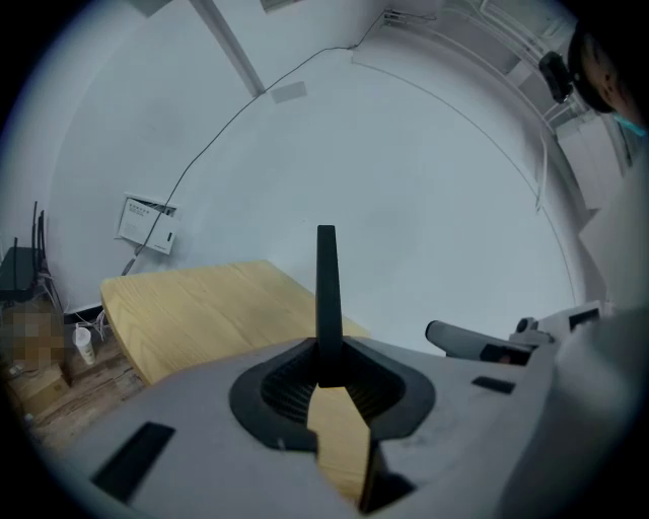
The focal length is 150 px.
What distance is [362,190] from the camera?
0.619m

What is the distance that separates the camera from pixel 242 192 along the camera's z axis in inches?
25.90

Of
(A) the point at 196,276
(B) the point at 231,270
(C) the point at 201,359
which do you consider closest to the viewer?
(C) the point at 201,359

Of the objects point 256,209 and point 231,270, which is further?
point 256,209

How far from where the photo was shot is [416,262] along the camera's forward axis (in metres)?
0.612

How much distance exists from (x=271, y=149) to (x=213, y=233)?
0.518 meters

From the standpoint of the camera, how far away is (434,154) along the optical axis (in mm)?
567

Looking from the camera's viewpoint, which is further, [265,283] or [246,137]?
[246,137]

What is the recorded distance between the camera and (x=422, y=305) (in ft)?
2.031

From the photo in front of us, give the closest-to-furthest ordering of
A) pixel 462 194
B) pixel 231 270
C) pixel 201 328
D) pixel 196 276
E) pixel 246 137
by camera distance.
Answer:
pixel 201 328 < pixel 196 276 < pixel 231 270 < pixel 462 194 < pixel 246 137

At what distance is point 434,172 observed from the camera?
0.575 metres

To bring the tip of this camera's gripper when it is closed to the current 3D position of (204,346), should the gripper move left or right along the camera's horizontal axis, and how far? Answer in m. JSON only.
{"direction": "left", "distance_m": 0.190}

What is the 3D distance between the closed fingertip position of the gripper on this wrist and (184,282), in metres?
0.327

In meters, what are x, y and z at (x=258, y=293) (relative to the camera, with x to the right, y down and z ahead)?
(-0.191, 0.096, 0.405)

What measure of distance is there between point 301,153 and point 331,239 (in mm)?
705

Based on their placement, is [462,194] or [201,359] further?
[462,194]

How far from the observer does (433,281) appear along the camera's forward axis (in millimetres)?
607

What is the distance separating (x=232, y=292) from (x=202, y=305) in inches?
3.84

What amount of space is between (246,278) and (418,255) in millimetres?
671

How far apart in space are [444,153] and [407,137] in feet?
0.689

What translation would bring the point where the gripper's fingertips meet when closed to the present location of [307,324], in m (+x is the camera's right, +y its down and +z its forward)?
(-0.060, 0.136, 0.309)

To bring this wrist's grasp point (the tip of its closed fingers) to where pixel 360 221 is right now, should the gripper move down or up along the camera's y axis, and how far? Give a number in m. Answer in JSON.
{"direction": "up", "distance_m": 0.215}

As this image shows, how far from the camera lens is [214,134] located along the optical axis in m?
0.529

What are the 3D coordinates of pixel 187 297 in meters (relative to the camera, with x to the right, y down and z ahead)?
(-0.259, 0.072, 0.223)

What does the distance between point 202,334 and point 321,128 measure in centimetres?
88.6

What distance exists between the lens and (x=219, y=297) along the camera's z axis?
0.288 metres

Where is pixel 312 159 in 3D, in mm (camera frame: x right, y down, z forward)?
(-59, -457, 626)
